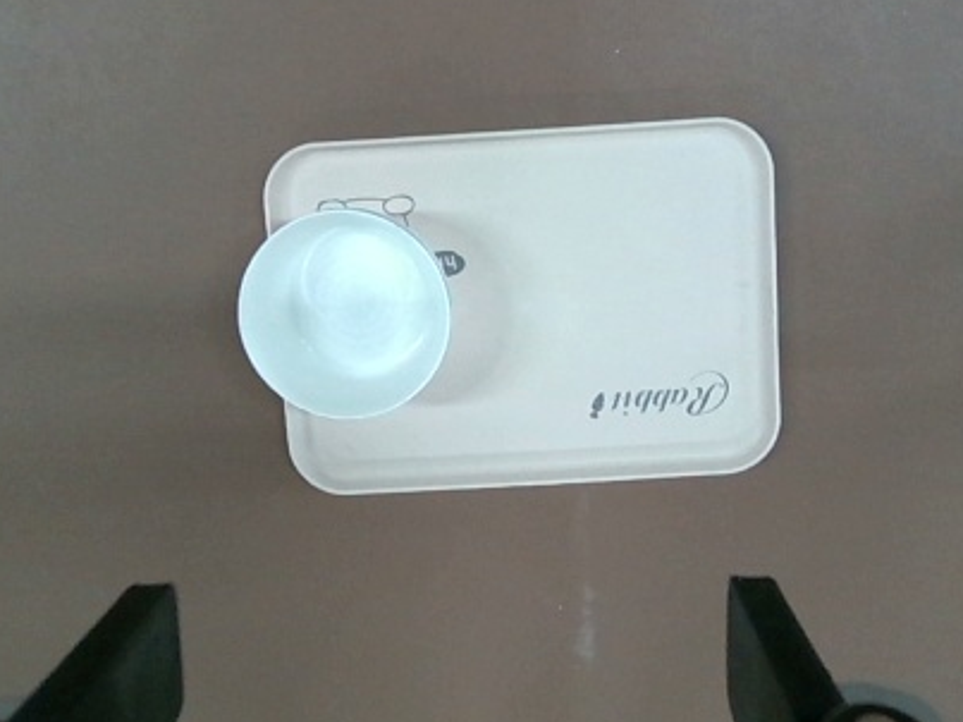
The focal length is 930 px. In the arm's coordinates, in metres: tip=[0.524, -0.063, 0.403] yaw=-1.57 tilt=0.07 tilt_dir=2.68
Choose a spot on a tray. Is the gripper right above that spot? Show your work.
Tray: pixel (653, 285)
Spot straight below the gripper: (520, 248)
Gap right in the picture ~ 0.081 m
Gap up in the picture ~ -0.024 m
Picture right, in the arm's axes = (cos(yaw), sin(yaw)) = (cos(-1.57), sin(-1.57)) = (0.001, -1.000)
Picture up, in the arm's axes = (-sin(yaw), cos(yaw)) = (1.000, 0.001)
Move = gap right * picture right + gap up * picture up = 0.081 * (0.001, -1.000) + (-0.024) * (1.000, 0.001) = (-0.024, -0.081) m
Target = tip + move = (0.524, -0.063) + (-0.024, -0.081) = (0.500, -0.144) m
Length of the move = sqrt((-0.024)**2 + (-0.081)**2) = 0.084 m
Lined up (within 0.02 m)? 0.084 >= 0.02, so no
